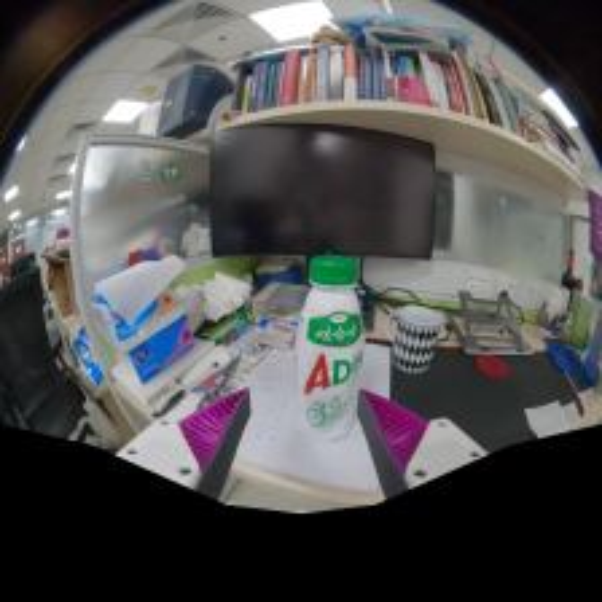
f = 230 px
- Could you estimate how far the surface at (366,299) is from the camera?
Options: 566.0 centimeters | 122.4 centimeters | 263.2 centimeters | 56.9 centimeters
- 56.9 centimeters
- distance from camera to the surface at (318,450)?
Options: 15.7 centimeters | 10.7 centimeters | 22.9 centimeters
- 22.9 centimeters
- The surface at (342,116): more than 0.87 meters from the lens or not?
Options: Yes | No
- No
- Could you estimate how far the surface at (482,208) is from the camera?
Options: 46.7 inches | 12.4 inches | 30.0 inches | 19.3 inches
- 19.3 inches
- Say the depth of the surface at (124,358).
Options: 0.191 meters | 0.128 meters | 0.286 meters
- 0.286 meters
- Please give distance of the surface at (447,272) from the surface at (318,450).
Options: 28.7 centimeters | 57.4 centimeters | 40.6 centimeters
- 57.4 centimeters
